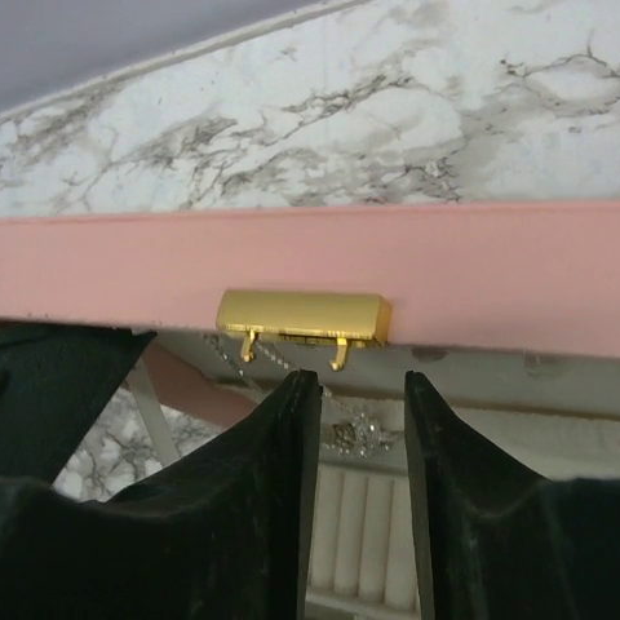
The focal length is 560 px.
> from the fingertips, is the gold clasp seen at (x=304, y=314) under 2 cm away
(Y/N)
N
